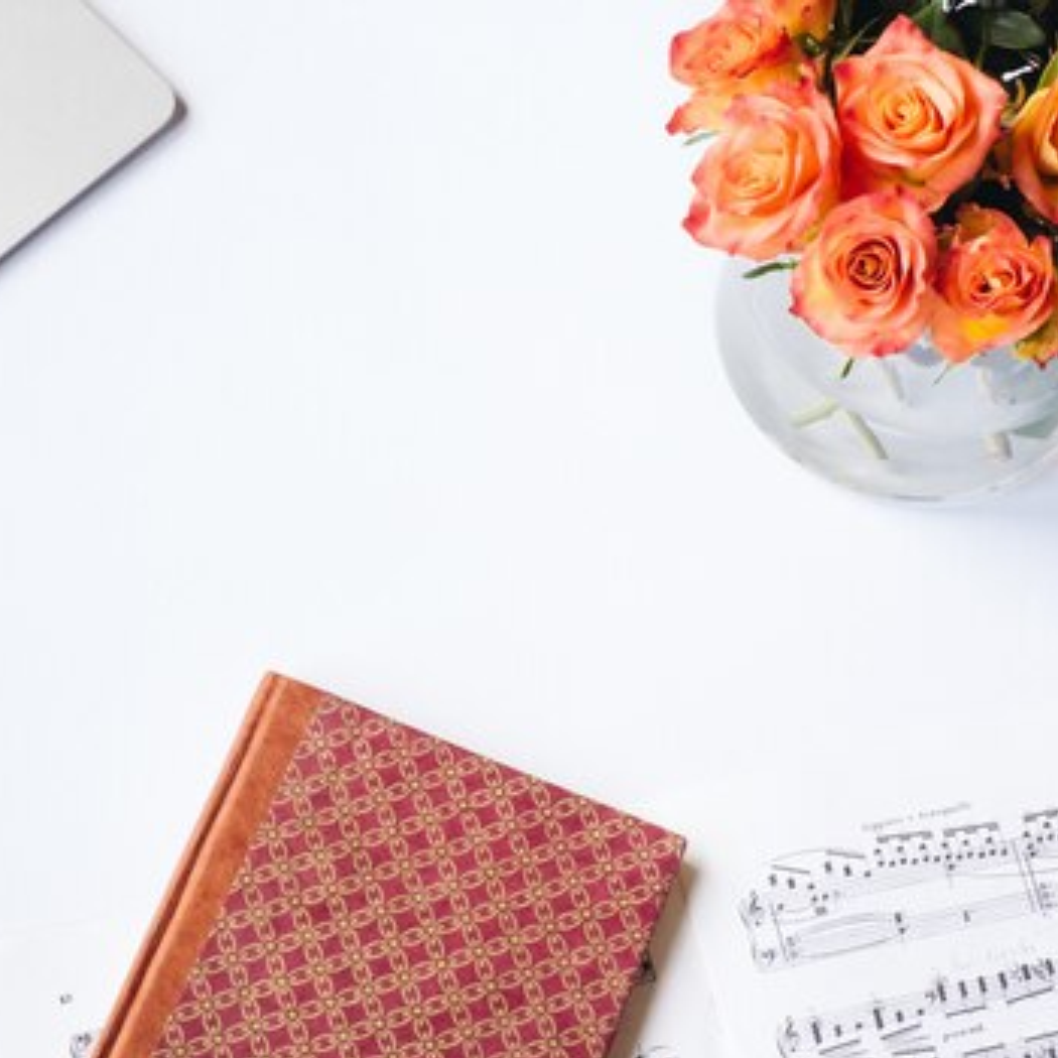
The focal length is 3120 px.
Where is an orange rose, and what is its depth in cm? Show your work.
Location: (914, 116)
Endpoints: (878, 43), (953, 191)
Span in the image = √((953 − 878)² + (191 − 43)²) = 166 px
Actual span ≈ 5.0 cm
Depth = focal length × actual span ÷ span in the image = 3120 × 5.0 ÷ 166 = 94.0 cm
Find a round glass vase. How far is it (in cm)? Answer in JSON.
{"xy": [899, 400], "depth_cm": 113.2}
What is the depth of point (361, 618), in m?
1.17
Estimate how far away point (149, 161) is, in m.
1.22
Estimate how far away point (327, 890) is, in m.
1.12
